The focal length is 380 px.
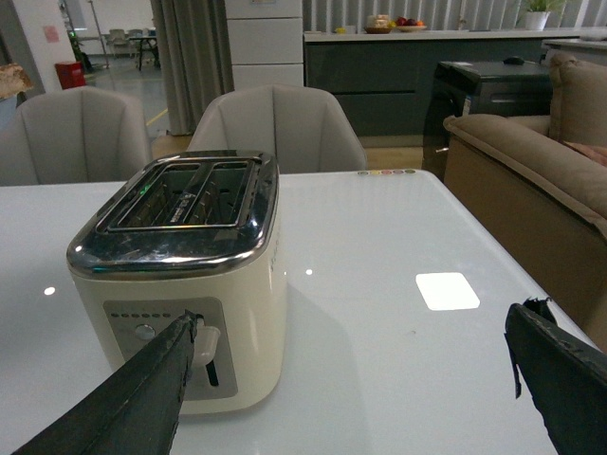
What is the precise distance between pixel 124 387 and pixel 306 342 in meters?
0.38

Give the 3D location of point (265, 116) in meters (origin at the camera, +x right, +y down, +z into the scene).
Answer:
(-0.110, -0.323, 1.049)

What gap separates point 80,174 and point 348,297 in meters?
0.92

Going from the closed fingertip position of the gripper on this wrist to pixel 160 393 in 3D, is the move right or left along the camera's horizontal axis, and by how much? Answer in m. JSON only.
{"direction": "left", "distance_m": 0.039}

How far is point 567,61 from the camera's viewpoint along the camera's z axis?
59.43 inches

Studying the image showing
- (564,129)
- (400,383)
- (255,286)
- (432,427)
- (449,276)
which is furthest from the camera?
(564,129)

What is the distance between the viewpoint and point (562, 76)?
1496mm

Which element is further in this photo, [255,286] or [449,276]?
[449,276]

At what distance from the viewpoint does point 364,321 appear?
18.41 inches

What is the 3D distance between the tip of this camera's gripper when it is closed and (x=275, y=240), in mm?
223

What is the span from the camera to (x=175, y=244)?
26.5cm

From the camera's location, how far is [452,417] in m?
0.36

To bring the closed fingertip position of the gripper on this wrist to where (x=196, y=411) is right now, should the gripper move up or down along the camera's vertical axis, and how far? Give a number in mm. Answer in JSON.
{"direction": "down", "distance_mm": 129}

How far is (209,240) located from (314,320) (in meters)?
0.24

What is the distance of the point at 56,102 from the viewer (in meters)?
1.03

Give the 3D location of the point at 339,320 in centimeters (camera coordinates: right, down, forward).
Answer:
(4.3, 11.1, 47.0)

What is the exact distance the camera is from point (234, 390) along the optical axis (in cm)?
30.5

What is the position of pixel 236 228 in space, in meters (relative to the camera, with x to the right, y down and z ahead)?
(-0.051, -0.002, 0.282)

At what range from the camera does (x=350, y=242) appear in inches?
24.67

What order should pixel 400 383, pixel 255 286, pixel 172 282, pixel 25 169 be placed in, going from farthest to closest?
pixel 25 169 > pixel 400 383 > pixel 255 286 > pixel 172 282

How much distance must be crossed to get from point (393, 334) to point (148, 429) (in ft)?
1.33

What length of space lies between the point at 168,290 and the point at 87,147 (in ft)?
3.19

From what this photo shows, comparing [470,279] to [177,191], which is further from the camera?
[470,279]

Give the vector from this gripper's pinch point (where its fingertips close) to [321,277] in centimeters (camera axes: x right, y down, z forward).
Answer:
(1.7, 4.3, 44.6)

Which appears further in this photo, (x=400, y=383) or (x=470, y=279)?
(x=470, y=279)

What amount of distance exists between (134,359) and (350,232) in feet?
1.92

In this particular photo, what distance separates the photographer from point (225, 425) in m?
0.35
